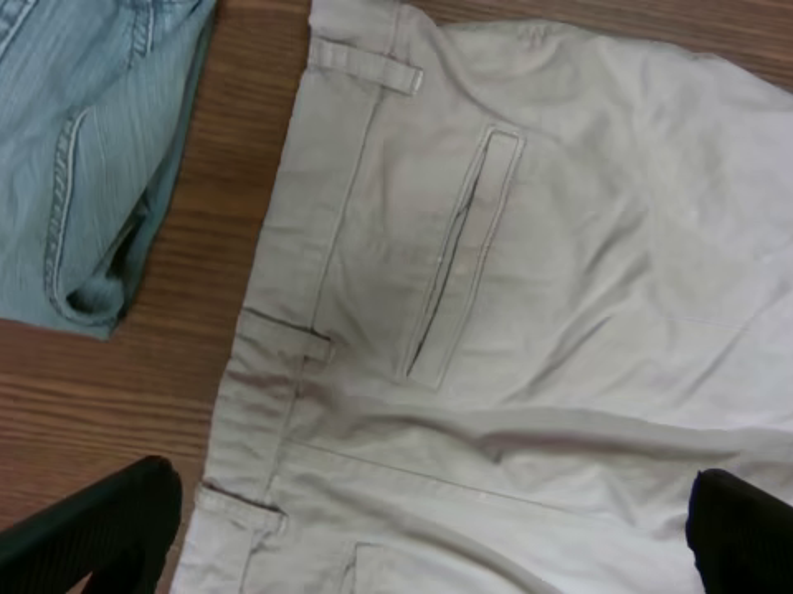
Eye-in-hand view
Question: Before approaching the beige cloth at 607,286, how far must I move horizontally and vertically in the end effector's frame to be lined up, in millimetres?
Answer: right 94, down 52

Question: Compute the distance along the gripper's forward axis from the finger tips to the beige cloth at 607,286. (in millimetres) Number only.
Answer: 199

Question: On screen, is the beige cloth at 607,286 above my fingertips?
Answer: yes

